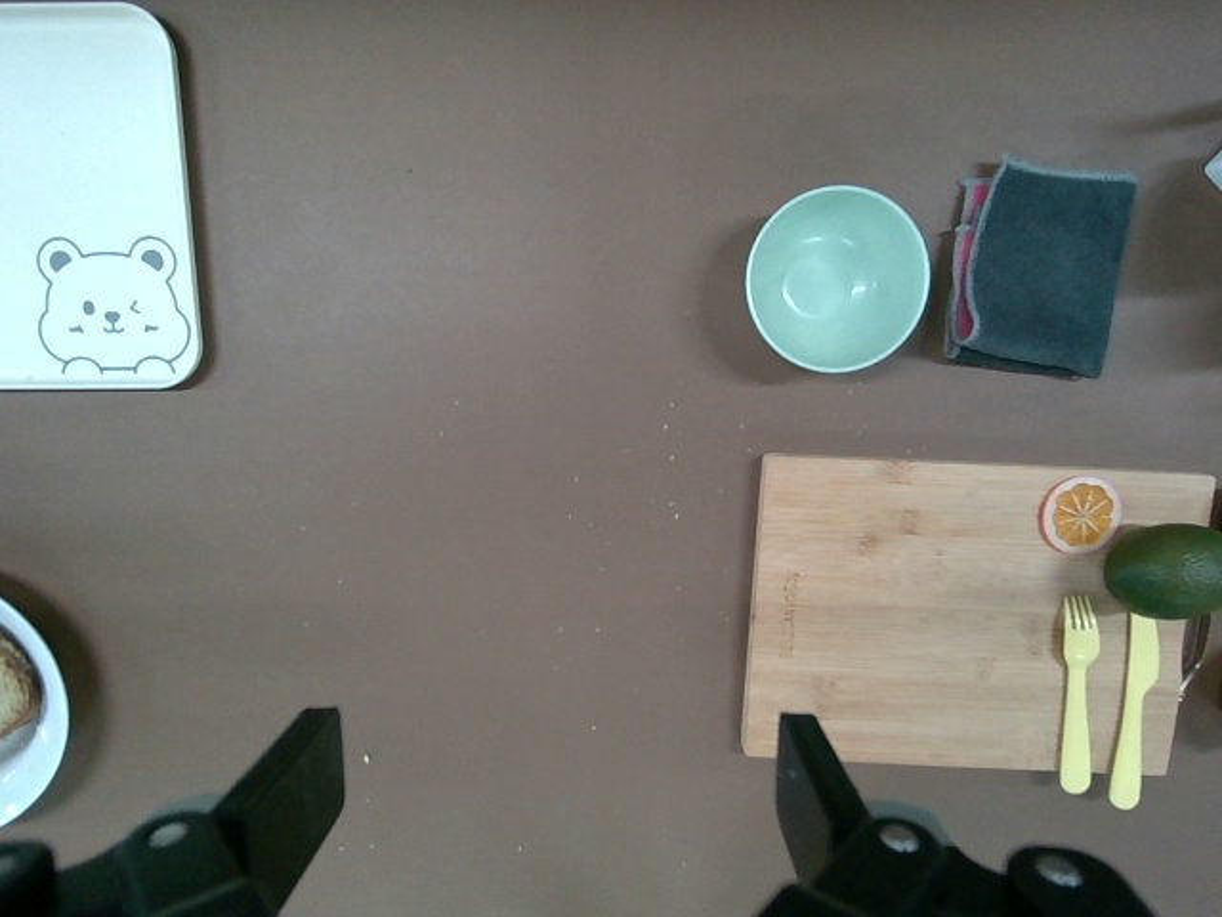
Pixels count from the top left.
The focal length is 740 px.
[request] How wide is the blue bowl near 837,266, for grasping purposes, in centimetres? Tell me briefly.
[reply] For the blue bowl near 837,266, the width is 11.9 centimetres.
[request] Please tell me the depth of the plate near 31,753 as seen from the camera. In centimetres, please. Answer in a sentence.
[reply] The estimated depth of the plate near 31,753 from the camera is 58.7 centimetres.
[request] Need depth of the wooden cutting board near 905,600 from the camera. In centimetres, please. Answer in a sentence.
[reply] From the lens, the wooden cutting board near 905,600 is about 55.6 centimetres away.
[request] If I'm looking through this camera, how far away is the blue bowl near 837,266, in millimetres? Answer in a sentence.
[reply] From the lens, the blue bowl near 837,266 is about 519 millimetres away.
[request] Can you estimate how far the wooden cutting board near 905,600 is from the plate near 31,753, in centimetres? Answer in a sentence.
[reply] The wooden cutting board near 905,600 lies at a distance from the plate near 31,753 of about 70.0 centimetres.
